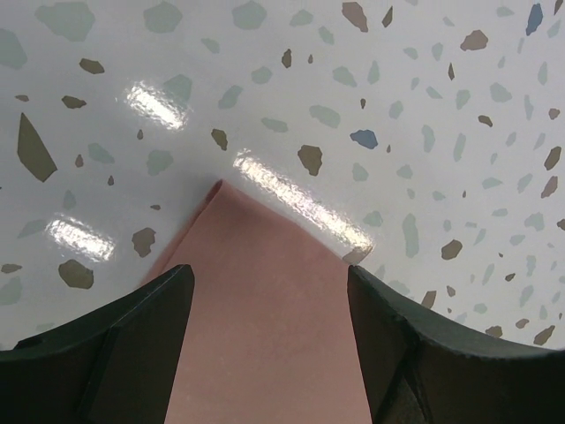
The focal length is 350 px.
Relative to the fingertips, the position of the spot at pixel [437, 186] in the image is higher.
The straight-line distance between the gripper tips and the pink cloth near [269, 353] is 0.103 metres.
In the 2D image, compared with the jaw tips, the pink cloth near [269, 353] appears lower.
